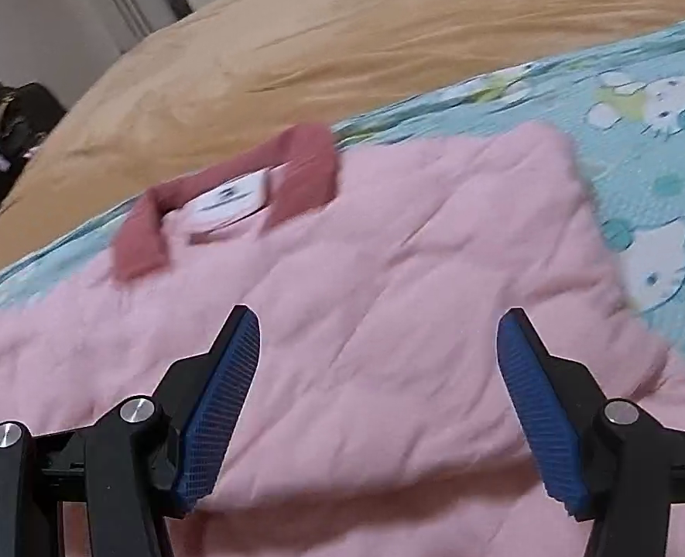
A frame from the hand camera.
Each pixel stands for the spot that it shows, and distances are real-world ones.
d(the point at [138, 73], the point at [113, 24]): 2180mm
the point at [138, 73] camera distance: 1100mm
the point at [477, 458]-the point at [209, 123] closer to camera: the point at [477, 458]
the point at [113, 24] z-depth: 2636mm
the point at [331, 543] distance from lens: 196mm
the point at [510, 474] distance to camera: 181mm
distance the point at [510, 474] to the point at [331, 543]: 86mm
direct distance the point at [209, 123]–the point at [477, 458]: 567mm
